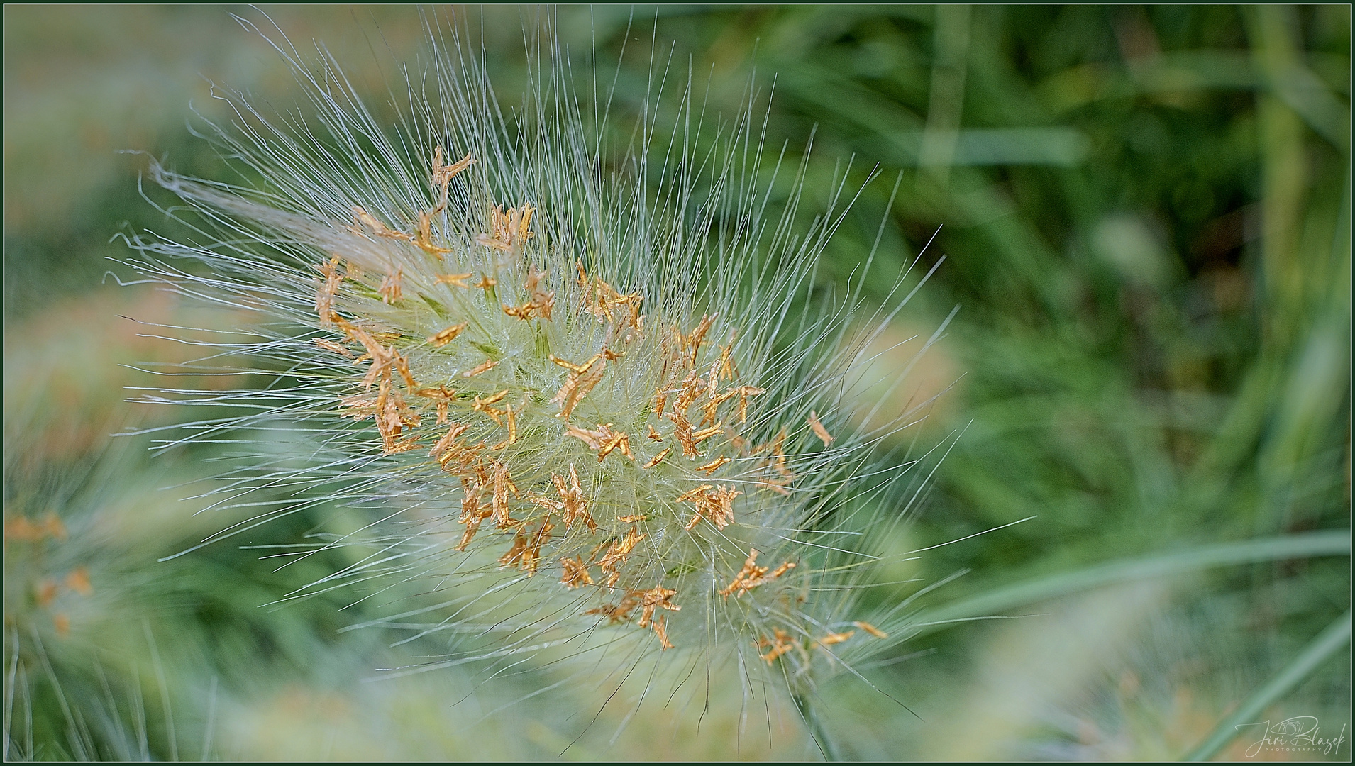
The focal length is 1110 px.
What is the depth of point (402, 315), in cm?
9.9
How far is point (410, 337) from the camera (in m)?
0.100
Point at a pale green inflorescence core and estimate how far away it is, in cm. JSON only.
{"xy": [548, 374], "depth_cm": 10.4}
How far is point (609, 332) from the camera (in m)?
0.102
